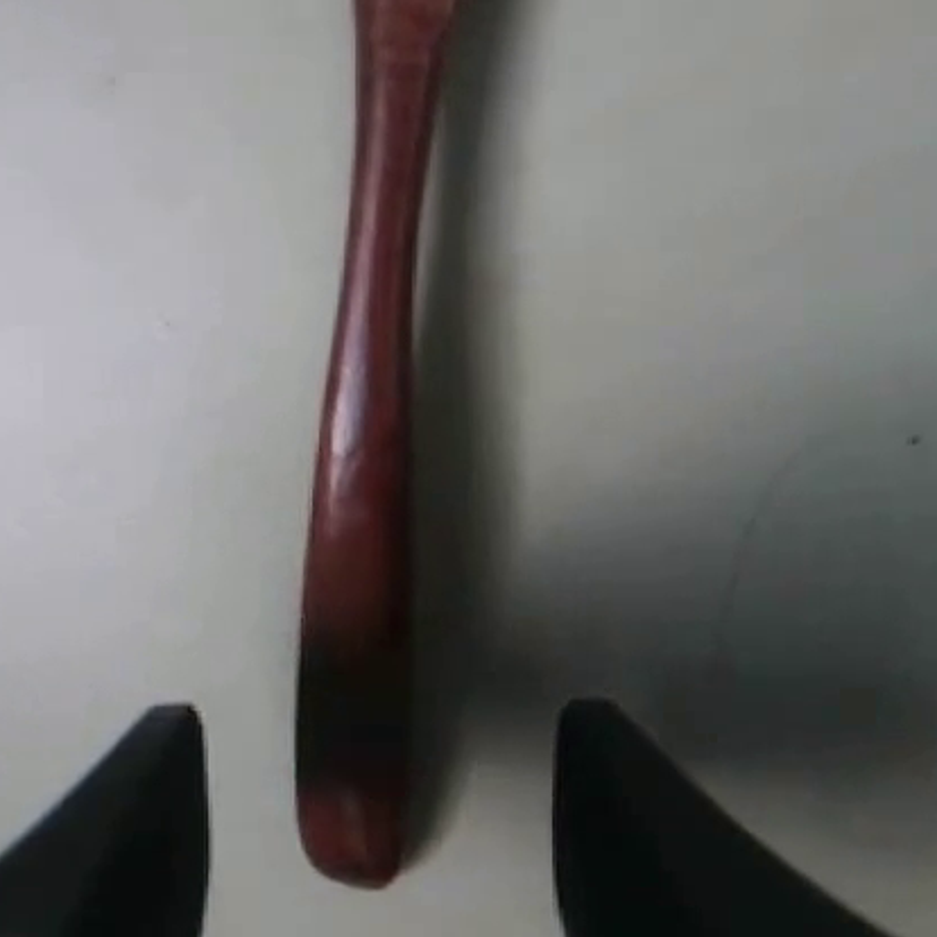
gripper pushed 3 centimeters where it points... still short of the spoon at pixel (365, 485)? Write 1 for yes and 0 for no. 0
